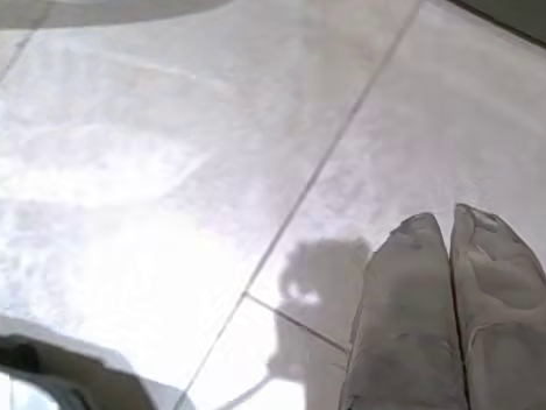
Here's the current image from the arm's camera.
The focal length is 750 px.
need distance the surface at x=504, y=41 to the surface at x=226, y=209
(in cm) 36.9
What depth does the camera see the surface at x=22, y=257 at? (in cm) 83.3
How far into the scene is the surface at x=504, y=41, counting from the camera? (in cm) 85.0
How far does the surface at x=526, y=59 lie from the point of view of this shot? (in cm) 84.3
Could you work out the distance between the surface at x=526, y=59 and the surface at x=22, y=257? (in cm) 59.3
